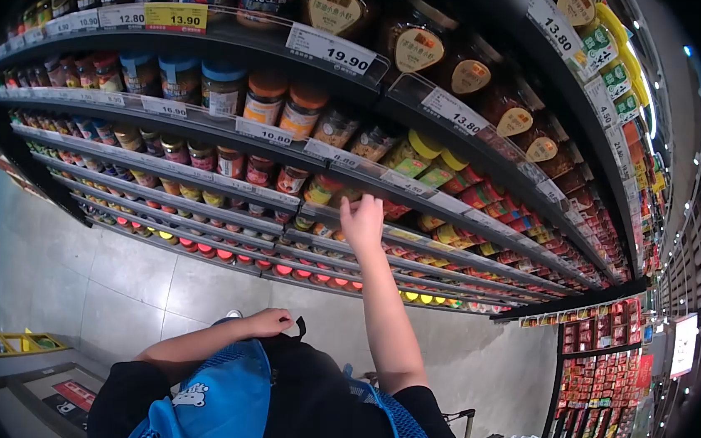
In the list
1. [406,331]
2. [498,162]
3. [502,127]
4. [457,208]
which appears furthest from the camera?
[457,208]

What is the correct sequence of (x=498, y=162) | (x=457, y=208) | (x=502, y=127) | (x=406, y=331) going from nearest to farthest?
(x=502, y=127)
(x=498, y=162)
(x=406, y=331)
(x=457, y=208)

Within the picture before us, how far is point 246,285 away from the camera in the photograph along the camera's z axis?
135.0 cm

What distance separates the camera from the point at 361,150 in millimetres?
390

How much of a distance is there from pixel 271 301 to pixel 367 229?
3.784 ft

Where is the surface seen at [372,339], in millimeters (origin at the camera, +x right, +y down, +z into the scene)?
(41, 215, 418)

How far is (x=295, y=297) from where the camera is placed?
4.686ft

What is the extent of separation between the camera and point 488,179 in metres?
0.424

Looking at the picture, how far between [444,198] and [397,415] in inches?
15.05

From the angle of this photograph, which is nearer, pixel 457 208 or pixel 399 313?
pixel 399 313

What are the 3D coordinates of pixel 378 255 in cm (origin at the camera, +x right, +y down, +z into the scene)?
(5.1, 6.5, 45.6)

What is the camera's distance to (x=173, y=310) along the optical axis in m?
1.085

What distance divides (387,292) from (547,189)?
1.181 feet

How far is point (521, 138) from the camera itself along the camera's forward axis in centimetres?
29.5

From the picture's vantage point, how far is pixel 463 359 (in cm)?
179.8

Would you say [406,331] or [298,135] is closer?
[298,135]

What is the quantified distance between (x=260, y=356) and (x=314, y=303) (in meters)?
1.149

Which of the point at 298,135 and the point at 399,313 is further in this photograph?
the point at 399,313

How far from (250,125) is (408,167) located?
10.08 inches

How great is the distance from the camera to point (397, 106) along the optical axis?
26.9 centimetres

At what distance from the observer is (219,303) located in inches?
48.33

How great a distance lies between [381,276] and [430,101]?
299mm

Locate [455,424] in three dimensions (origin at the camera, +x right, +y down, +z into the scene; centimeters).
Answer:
(41.4, 76.2, 66.4)
